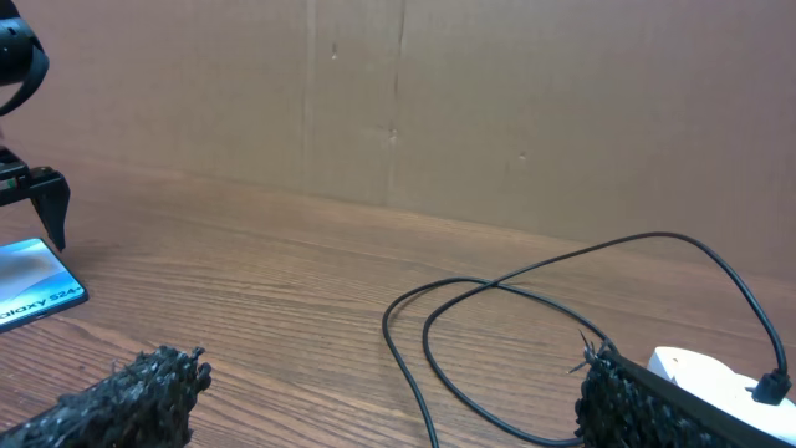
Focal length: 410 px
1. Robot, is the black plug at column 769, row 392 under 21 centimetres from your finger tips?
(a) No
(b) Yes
a
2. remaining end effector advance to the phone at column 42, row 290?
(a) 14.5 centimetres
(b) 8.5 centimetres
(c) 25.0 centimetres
c
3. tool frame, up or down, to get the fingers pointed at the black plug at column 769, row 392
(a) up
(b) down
b
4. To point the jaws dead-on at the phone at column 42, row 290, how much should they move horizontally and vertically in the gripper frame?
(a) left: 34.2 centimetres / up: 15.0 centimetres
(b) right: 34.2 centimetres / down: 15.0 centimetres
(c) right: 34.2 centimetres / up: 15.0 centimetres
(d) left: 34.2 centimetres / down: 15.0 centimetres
d
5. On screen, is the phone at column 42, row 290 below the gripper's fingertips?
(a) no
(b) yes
a
